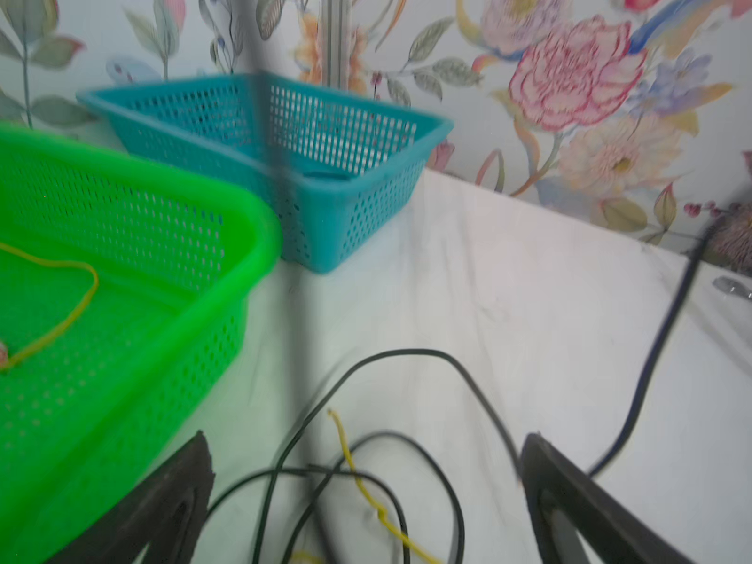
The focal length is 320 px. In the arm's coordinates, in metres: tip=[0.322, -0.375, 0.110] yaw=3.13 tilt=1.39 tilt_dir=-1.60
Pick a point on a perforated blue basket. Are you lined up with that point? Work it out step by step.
Perforated blue basket: pixel (357, 145)
Where the gripper would land if it went straight down: (348, 557)
Gap right in the image ≈ -0.009 m (measured in the arm's xy plane; from this camera angle, the point appears right of the landing spot)
Gap up in the image ≈ 0.424 m
Image right, in the arm's axes = (cos(yaw), sin(yaw)) = (cos(3.13), sin(3.13)) = (-1.000, 0.012)
Image up, in the arm's axes = (-sin(yaw), cos(yaw)) = (-0.012, -1.000)
Move = gap right × image right + gap up × image up = -0.009 × (-1.000, 0.012) + 0.424 × (-0.012, -1.000) = (0.004, -0.424) m
Target = tip + move = (0.322, -0.375) + (0.004, -0.424) = (0.326, -0.799) m
Distance to move = √(0.004² + (-0.424)²) = 0.424 m
Lined up (within 0.02 m)? 0.424 ≥ 0.02, so no
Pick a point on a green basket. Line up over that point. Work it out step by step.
Green basket: pixel (34, 184)
Where the gripper would land if it went straight down: (348, 557)
Gap right in the image ≈ -0.283 m
Gap up in the image ≈ 0.215 m
Image right, in the arm's axes = (cos(yaw), sin(yaw)) = (cos(3.13), sin(3.13)) = (-1.000, 0.012)
Image up, in the arm's axes = (-sin(yaw), cos(yaw)) = (-0.012, -1.000)
Move = gap right × image right + gap up × image up = -0.283 × (-1.000, 0.012) + 0.215 × (-0.012, -1.000) = (0.280, -0.218) m
Target = tip + move = (0.322, -0.375) + (0.280, -0.218) = (0.602, -0.593) m
Distance to move = √(0.280² + (-0.218)²) = 0.355 m
Lined up to begin with (within 0.02 m)? 0.355 ≥ 0.02, so no
